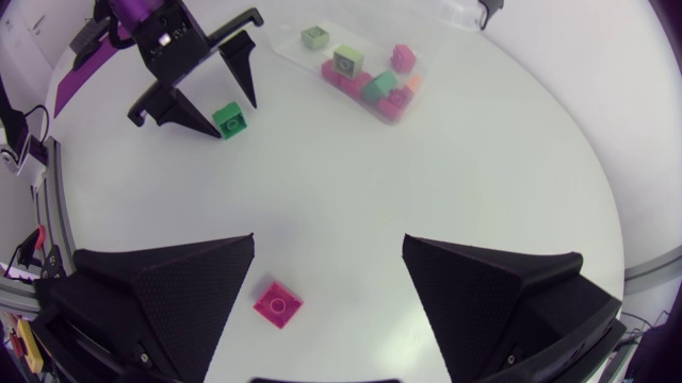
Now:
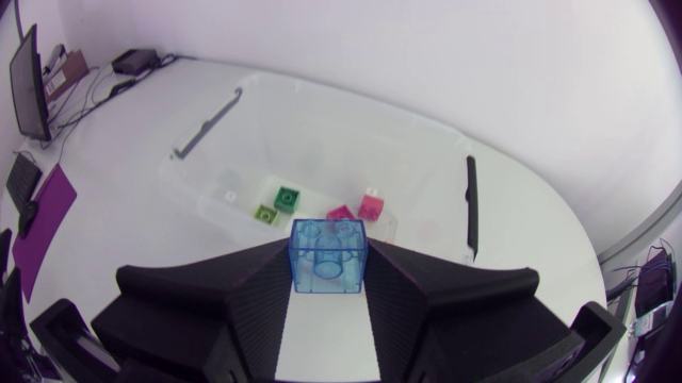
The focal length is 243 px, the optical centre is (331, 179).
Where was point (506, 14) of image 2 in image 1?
out of view
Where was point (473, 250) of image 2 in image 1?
[485, 9]
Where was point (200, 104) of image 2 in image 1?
out of view
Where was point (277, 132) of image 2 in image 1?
out of view
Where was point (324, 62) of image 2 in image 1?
out of view
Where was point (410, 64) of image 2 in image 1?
out of view
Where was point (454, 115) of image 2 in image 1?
[515, 45]
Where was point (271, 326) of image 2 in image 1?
on the gripper
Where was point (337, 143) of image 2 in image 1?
out of view
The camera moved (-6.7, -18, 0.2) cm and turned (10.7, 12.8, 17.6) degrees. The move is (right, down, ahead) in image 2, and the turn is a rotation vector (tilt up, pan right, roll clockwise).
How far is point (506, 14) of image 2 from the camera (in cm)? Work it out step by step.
In image 1: out of view, so can't triangulate
Estimated depth ≈ 28.6 cm
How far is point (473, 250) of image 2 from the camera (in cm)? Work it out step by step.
In image 1: (485, 9)
Lens distortion: too large to triangulate
Estimated depth ≈ 16.0 cm
